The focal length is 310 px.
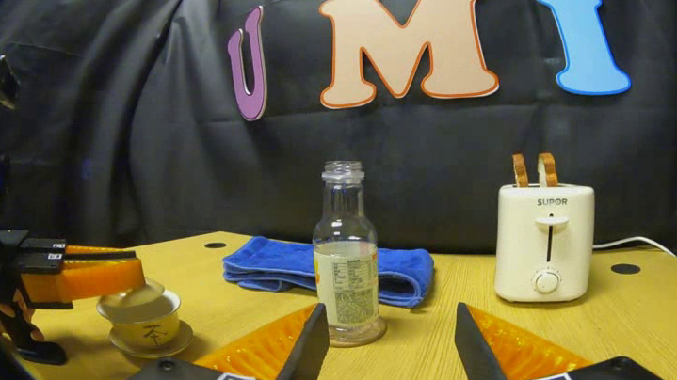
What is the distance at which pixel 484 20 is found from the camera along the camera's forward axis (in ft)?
1.517

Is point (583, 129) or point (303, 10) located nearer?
point (583, 129)

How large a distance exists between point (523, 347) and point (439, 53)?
58.8 cm

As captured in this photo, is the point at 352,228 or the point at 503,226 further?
the point at 503,226

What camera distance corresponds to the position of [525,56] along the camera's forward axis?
0.441m

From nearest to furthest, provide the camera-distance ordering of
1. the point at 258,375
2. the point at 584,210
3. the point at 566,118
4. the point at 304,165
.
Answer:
the point at 258,375 < the point at 584,210 < the point at 566,118 < the point at 304,165

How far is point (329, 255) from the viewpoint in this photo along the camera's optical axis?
0.861 feet

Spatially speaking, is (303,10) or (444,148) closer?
(444,148)

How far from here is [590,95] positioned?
0.389 meters

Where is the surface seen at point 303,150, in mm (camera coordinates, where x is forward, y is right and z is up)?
(688, -82, 101)

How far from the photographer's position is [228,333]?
28.7cm

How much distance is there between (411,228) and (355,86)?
361mm

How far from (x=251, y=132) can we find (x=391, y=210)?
423 mm

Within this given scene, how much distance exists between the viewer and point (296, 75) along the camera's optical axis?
66.7 centimetres

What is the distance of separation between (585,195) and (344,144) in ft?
1.584

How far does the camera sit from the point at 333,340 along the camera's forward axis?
0.268 m

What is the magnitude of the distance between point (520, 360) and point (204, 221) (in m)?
0.952

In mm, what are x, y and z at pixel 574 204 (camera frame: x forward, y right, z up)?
(255, 257, -22)

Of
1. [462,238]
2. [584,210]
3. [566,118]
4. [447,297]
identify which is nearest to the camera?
[584,210]

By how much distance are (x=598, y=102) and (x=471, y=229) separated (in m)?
0.393

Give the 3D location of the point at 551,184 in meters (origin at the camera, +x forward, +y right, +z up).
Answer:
(0.336, 0.289, 0.006)

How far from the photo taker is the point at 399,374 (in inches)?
8.18

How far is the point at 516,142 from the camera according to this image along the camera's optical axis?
481 mm
